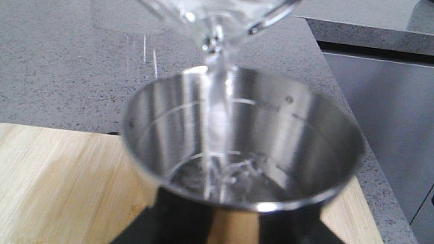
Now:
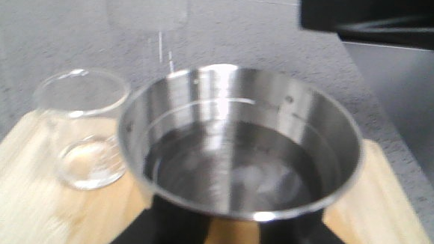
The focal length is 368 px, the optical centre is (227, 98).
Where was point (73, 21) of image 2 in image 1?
[52, 24]
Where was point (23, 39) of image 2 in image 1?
out of view
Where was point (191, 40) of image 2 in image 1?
[173, 47]
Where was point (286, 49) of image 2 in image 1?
[269, 60]
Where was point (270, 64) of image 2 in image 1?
hidden
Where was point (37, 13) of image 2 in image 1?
[15, 15]
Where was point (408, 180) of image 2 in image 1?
[379, 203]
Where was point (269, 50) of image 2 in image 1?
[251, 61]
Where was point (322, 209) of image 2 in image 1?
on the gripper
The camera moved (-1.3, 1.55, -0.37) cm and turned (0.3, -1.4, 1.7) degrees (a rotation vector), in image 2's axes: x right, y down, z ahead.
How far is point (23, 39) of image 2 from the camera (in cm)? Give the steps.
Same point in image 1: out of view, so can't triangulate
Depth by eye ~ 42.8 cm
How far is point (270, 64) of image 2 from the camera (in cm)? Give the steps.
Same point in image 1: hidden, so can't triangulate
Depth by eye ~ 44.4 cm
